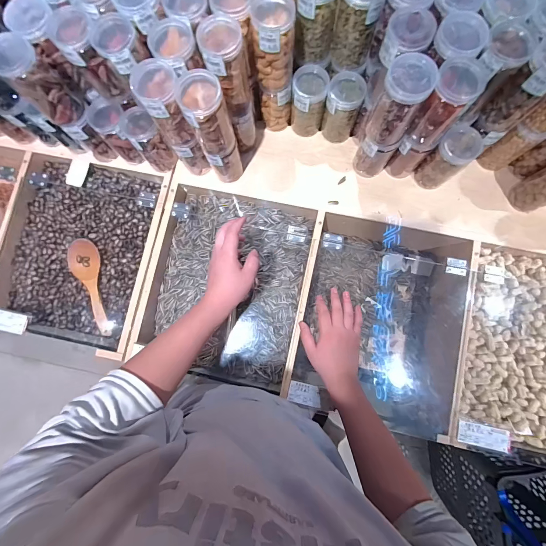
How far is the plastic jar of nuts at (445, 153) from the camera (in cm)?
57.0
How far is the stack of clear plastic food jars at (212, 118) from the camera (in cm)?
52.3
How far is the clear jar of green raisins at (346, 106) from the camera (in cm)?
59.0
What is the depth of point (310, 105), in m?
0.561
